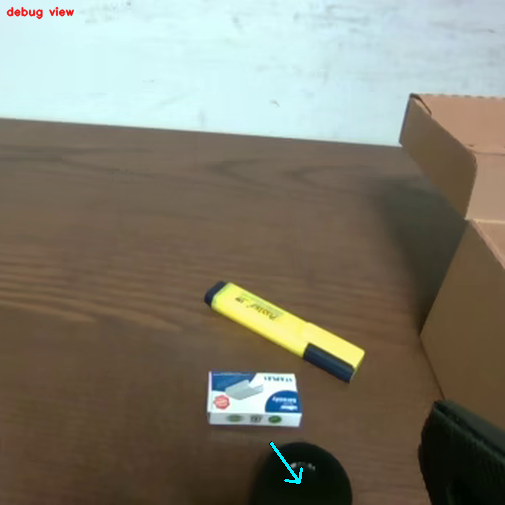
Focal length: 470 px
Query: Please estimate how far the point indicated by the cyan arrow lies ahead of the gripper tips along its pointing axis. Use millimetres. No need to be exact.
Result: Around 87 mm.
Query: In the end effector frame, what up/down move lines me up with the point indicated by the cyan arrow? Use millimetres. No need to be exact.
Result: Down: 127 mm.
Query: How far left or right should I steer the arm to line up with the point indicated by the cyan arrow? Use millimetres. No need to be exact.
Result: Right: 48 mm.
